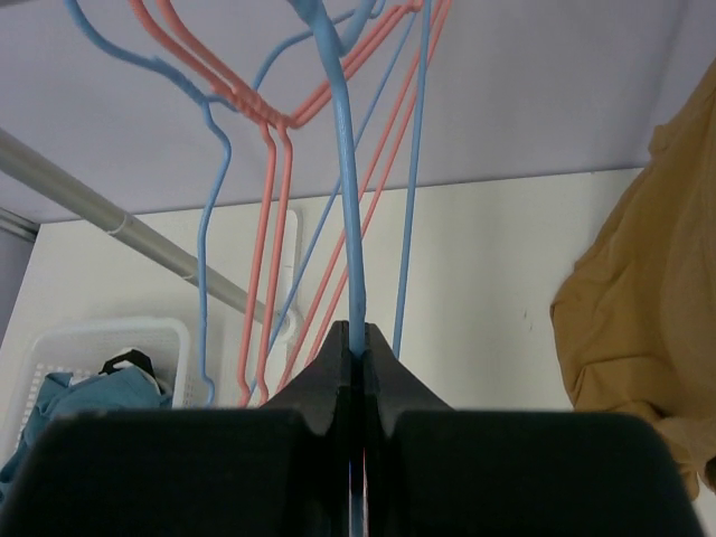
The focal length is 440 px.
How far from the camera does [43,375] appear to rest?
2.028ft

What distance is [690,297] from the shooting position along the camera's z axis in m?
0.335

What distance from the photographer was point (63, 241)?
0.814m

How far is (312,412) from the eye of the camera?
0.244ft

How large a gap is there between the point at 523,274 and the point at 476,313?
0.083m

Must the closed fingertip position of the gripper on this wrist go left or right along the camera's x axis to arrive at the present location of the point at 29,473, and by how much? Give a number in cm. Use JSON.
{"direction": "left", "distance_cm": 2.2}

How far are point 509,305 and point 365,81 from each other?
331 millimetres

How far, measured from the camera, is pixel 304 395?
8.4cm

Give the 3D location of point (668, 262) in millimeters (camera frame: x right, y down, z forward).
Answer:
(270, -10, 382)

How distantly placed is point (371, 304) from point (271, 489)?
23.35 inches

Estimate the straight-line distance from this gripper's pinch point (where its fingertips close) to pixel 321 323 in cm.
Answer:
48.8

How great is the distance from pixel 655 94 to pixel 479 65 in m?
0.203

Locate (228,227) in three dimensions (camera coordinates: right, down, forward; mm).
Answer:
(-223, -76, 731)

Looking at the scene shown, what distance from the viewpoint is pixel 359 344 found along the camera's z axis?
0.387 ft

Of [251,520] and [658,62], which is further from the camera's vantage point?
[658,62]

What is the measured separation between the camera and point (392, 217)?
0.664 metres

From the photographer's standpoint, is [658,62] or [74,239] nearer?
[658,62]

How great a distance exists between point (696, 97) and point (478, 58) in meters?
0.194

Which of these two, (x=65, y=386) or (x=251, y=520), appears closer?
(x=251, y=520)

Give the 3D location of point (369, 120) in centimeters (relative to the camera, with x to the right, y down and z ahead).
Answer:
(0.9, -18.6, 53.0)

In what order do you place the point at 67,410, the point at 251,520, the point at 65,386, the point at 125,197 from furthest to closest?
1. the point at 125,197
2. the point at 65,386
3. the point at 67,410
4. the point at 251,520

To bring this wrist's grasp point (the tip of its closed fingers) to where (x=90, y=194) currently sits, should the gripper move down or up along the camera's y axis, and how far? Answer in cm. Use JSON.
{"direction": "up", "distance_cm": 7.1}

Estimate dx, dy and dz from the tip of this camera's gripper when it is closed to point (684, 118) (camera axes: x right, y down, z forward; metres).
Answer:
(0.255, -0.142, 0.192)

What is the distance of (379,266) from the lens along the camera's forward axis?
64.0cm

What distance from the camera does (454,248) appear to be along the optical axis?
0.622 metres

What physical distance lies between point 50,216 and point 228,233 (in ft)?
1.224

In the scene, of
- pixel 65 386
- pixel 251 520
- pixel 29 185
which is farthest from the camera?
pixel 65 386
